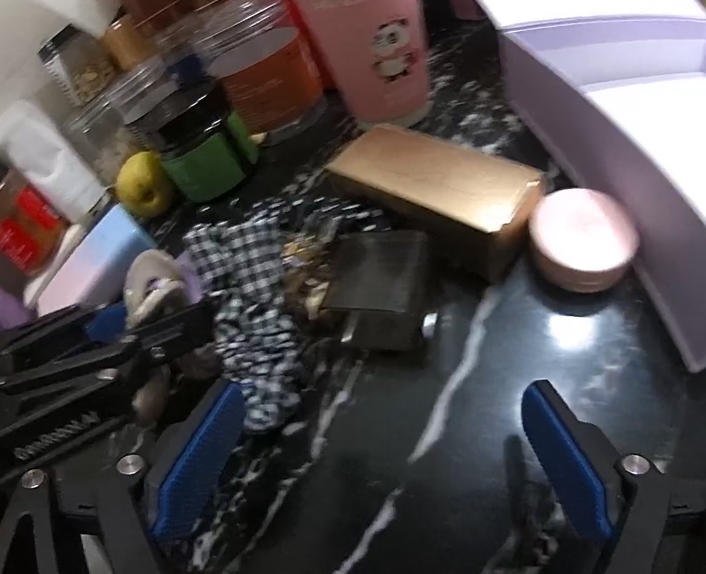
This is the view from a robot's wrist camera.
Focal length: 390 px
**Question:** How far into the scene is point 371,106, counting from the camera?
(A) 247mm
(B) 382mm
**Answer:** A

**Question:** Which is further into the scene, point 647,28 or point 392,516?
(A) point 647,28
(B) point 392,516
**Answer:** A

**Question:** How far off is point 188,53 from whoever took this picture?
(A) 265mm
(B) 541mm
(C) 1106mm
(D) 2259mm
**Answer:** A

**Question:** Tell me how far into the scene point 577,401 sits, measured from the camera.
(A) 407mm
(B) 74mm
(C) 231mm
(D) 131mm
**Answer:** D

**Question:** What's the z-distance of point 308,399 from the camera?
(A) 637mm
(B) 330mm
(C) 171mm
(D) 1228mm
**Answer:** C

